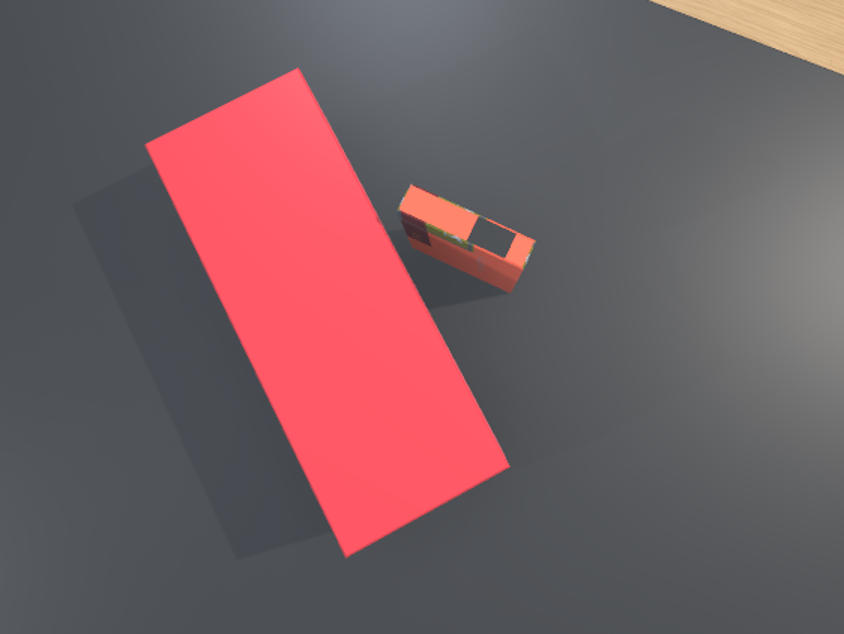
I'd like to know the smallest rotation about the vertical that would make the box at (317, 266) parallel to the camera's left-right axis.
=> About 62°.
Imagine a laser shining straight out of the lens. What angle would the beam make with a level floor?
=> About 84°.
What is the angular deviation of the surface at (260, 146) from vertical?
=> About 90°.
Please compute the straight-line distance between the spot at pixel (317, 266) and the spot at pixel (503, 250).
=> About 7.6 cm.
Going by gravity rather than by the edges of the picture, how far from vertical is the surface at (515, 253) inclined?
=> About 89°.
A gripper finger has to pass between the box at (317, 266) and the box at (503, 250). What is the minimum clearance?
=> About 0.8 cm.
